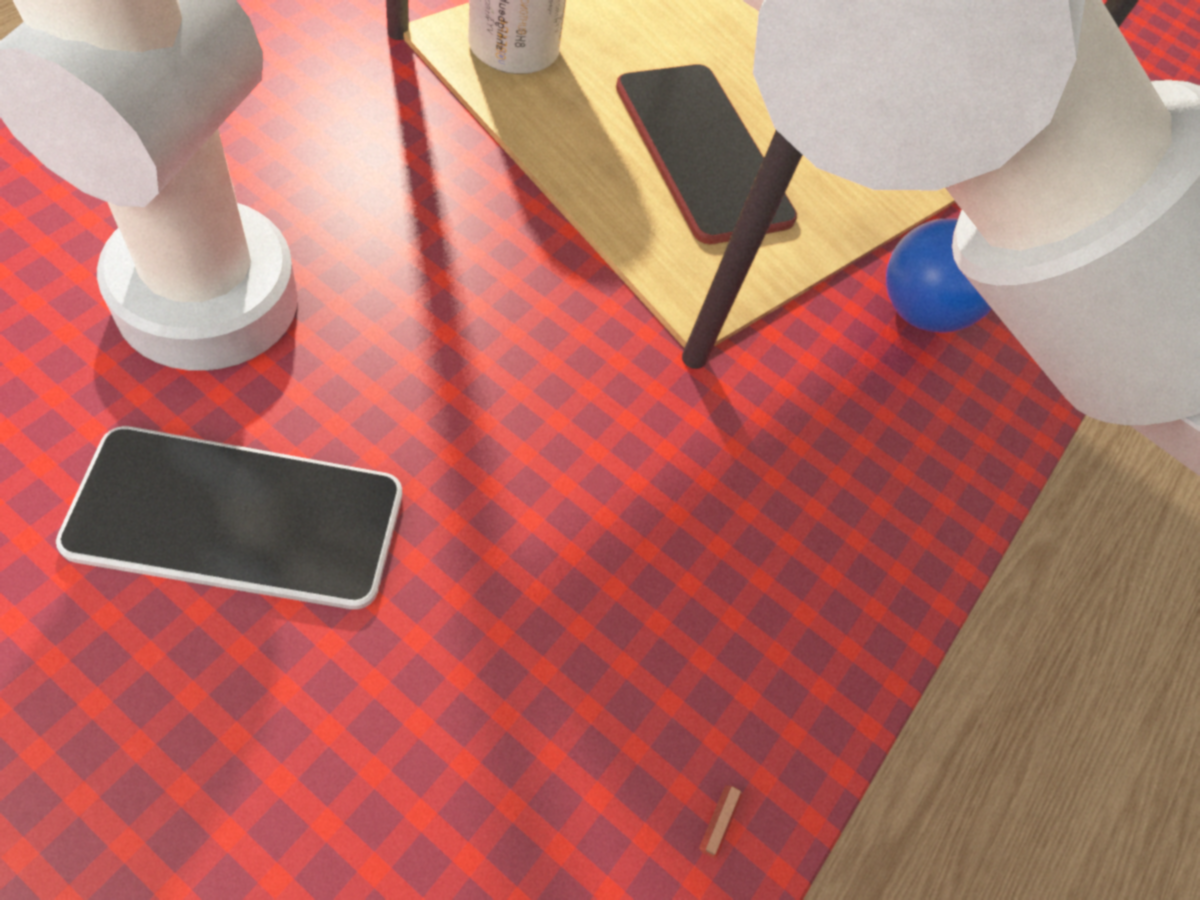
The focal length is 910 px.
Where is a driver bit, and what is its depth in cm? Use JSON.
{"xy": [720, 821], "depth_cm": 39.6}
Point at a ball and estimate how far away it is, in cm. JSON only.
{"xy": [932, 281], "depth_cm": 51.6}
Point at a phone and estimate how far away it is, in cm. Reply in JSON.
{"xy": [698, 147], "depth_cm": 59.1}
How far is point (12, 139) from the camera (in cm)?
52.2
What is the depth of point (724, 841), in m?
0.400
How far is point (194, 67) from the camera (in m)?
0.349
